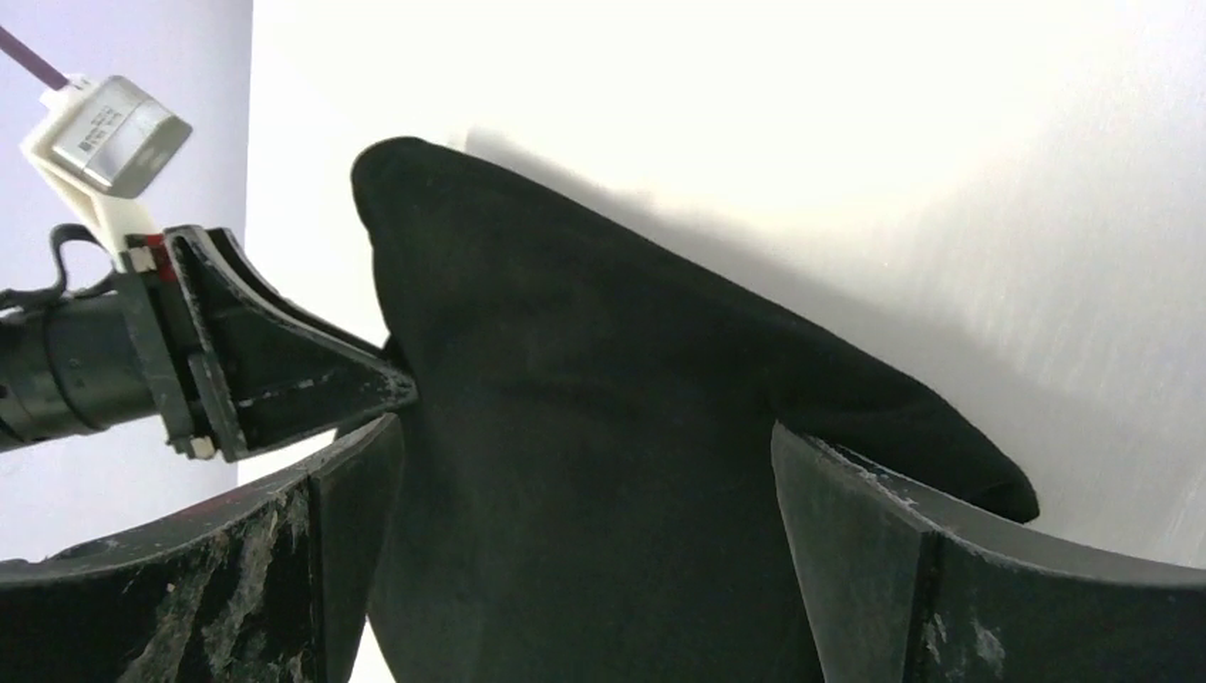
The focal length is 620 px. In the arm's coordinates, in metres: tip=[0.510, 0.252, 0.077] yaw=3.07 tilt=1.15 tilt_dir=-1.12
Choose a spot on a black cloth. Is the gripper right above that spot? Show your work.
Black cloth: at (588, 558)
Where the gripper would land: (686, 423)
Error right in the picture ≈ -0.045 m
Error up in the picture ≈ -0.047 m
Picture right, in the arm's axes = (cos(yaw), sin(yaw)) = (cos(3.07), sin(3.07)) = (-0.997, 0.072)
Picture up, in the arm's axes = (-sin(yaw), cos(yaw)) = (-0.072, -0.997)
Move = error right · picture right + error up · picture up = -0.045 · (-0.997, 0.072) + (-0.047) · (-0.072, -0.997) = (0.048, 0.044) m
Goal = tip + move = (0.510, 0.252) + (0.048, 0.044) = (0.558, 0.296) m
Distance to move = √(0.048² + 0.044²) = 0.065 m
Lined up (within 0.02 m)? 0.065 ≥ 0.02, so no
